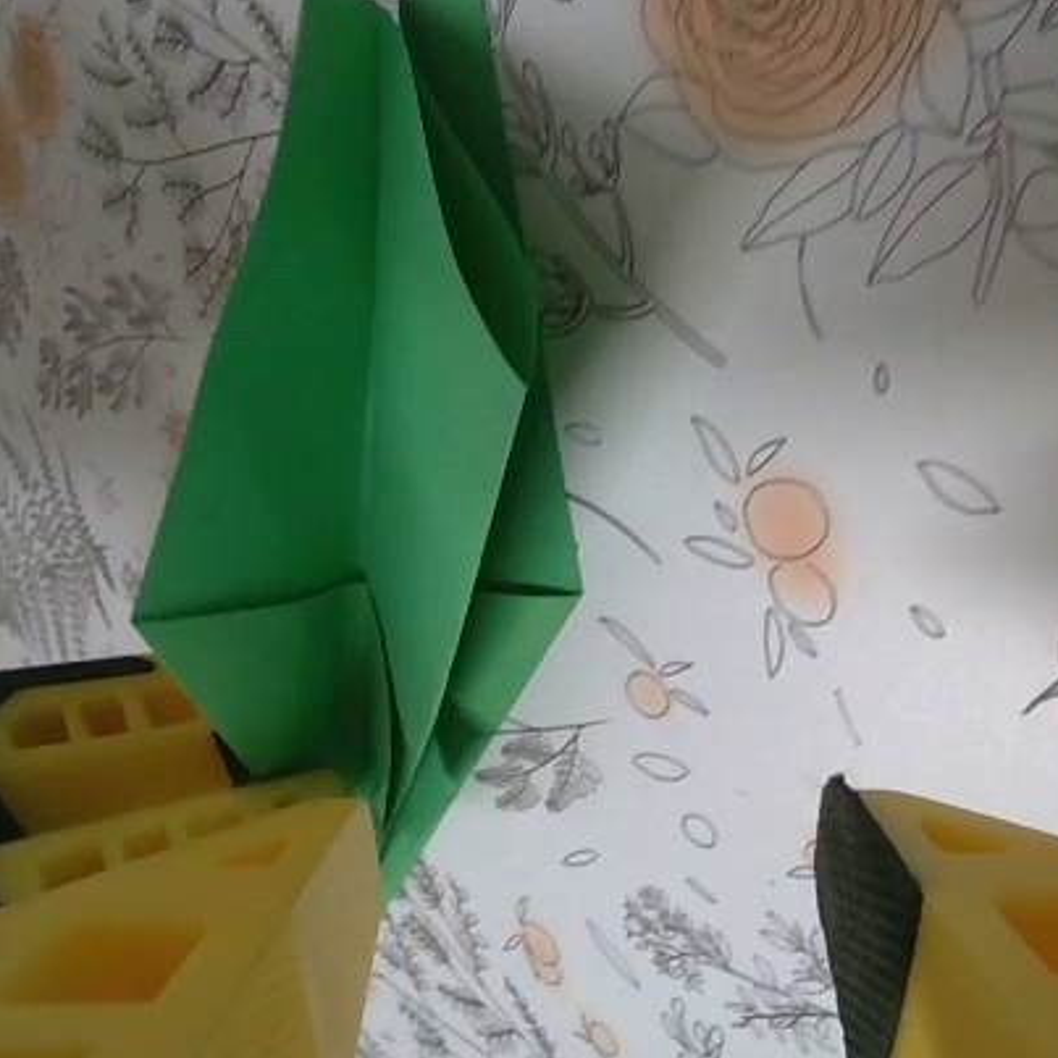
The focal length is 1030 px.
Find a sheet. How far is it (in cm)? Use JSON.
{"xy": [360, 479], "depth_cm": 15.8}
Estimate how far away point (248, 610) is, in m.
0.15
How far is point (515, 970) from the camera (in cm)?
20.9
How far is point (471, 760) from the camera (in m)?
0.19
